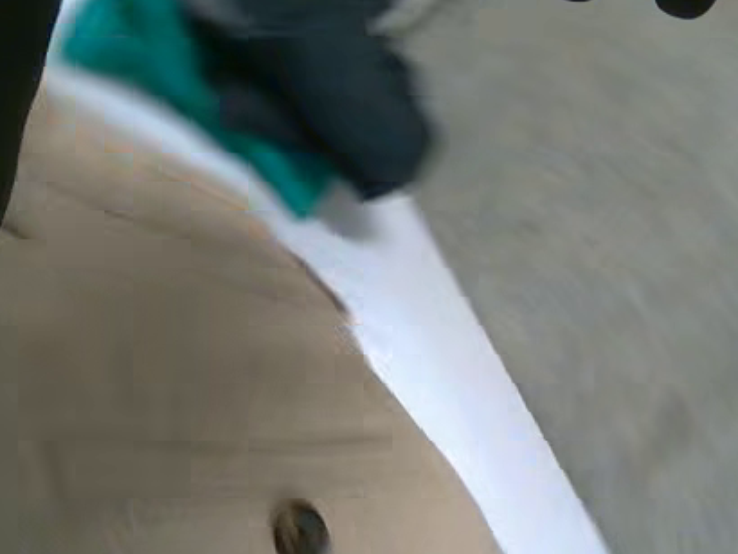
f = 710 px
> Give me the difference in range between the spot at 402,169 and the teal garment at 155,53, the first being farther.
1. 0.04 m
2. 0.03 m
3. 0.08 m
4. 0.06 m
3
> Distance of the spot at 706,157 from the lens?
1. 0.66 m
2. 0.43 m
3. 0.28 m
1
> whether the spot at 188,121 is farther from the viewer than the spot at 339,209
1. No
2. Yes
1
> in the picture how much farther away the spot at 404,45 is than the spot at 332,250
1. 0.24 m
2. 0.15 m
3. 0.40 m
3
